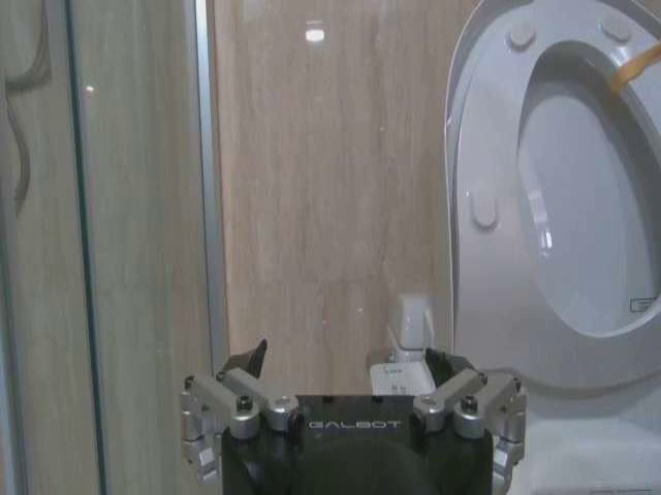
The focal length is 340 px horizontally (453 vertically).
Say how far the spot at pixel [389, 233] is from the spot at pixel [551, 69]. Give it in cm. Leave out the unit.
41.1
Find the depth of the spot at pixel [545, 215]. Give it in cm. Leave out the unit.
46.0
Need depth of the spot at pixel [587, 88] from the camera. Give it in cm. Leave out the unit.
46.8
